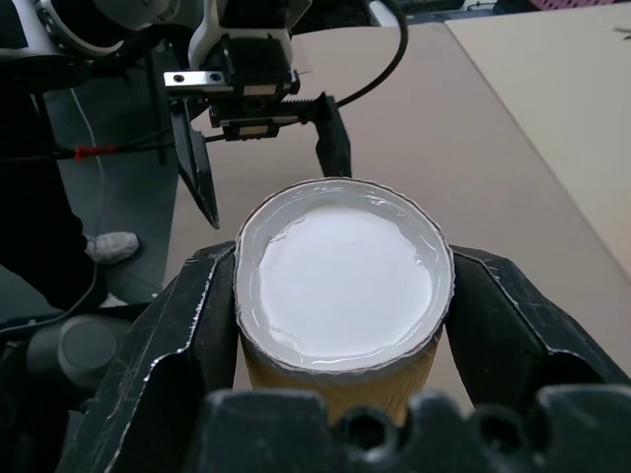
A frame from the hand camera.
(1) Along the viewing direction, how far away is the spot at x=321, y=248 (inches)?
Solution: The spot at x=321, y=248 sits about 4 inches away.
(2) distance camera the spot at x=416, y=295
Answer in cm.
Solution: Close to 9 centimetres.
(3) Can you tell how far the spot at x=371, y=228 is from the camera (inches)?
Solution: Depth: 4 inches.
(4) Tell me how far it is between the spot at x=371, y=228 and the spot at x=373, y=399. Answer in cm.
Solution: ~4 centimetres
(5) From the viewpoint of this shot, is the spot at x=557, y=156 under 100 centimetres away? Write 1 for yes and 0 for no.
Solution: 1
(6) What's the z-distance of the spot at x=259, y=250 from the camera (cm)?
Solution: Roughly 10 centimetres.
